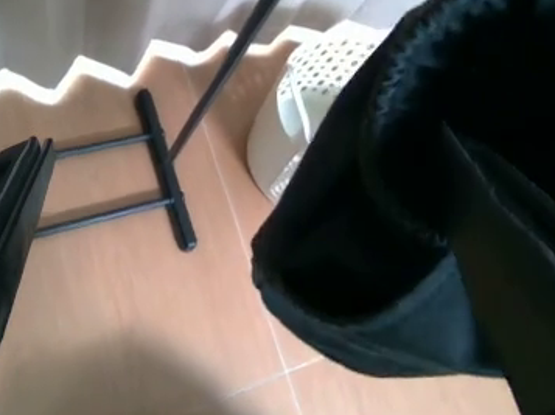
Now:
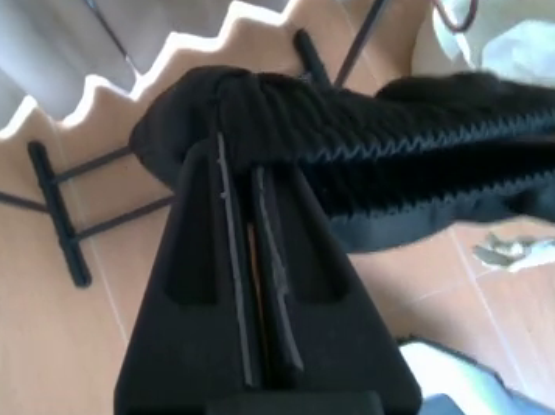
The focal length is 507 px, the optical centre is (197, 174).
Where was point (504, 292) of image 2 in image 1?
[315, 390]
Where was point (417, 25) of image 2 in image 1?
[257, 107]
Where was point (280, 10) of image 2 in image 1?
[130, 71]
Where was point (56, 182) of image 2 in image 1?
out of view
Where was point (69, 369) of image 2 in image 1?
out of view
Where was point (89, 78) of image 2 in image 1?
out of view
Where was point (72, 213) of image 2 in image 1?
out of view
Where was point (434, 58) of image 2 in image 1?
[271, 140]
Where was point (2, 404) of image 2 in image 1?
out of view
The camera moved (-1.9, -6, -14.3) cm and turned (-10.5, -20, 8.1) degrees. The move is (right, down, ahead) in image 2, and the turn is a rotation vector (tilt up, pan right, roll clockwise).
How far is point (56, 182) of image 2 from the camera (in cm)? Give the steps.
Match in image 1: out of view, so can't triangulate
Depth by eye: about 130.4 cm
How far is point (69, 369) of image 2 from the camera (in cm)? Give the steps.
Match in image 1: out of view, so can't triangulate
Depth by eye: about 123.3 cm
